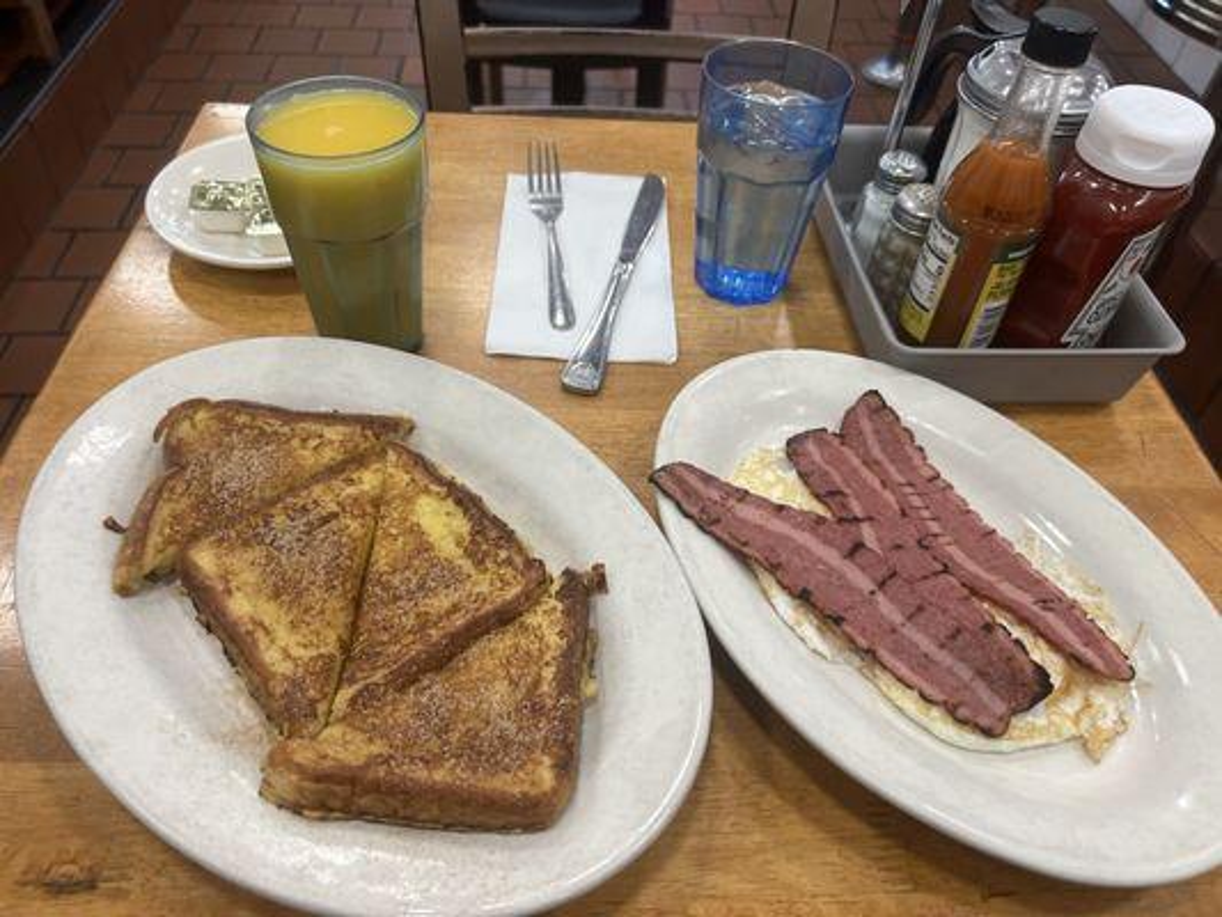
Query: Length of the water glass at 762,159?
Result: 13.5 cm
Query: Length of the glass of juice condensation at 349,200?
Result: 12.7 cm
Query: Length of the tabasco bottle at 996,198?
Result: 16.0 cm
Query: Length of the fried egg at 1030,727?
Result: 18.5 cm
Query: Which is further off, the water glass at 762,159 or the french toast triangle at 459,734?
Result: The water glass
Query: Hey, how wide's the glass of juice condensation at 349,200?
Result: 7.1 cm
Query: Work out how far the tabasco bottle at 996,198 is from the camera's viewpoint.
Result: 54.0 cm
